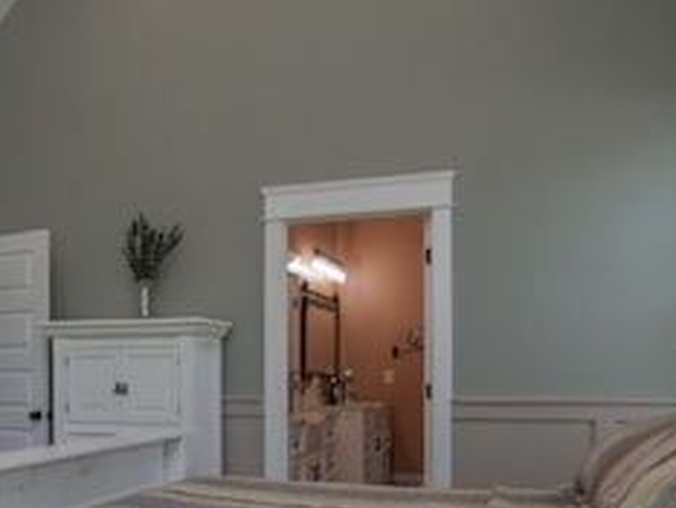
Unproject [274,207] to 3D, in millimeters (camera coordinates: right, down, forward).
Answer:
(-362, -233, 4512)

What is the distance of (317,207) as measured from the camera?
14.6 feet

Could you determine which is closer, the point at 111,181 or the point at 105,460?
the point at 105,460

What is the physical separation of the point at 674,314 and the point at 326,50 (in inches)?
83.9

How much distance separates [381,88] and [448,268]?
0.99 metres

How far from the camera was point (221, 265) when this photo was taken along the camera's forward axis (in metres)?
4.56

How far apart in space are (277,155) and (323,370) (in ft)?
9.04

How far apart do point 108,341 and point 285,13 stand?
1982 millimetres

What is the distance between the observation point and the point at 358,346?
7632 millimetres

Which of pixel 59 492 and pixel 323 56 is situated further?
pixel 323 56

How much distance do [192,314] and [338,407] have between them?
1682 millimetres

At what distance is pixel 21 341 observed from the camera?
14.7ft

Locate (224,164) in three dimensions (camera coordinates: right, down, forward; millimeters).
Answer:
(-643, -480, 4643)

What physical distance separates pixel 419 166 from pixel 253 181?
87cm

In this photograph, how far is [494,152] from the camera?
14.3 feet

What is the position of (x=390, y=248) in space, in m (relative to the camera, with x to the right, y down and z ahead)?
(0.42, -0.02, 7.72)

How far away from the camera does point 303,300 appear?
6.04 m

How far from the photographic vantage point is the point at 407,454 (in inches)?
295

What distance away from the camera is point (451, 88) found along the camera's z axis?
445cm

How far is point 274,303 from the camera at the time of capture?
14.7ft

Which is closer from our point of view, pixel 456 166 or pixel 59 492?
pixel 59 492
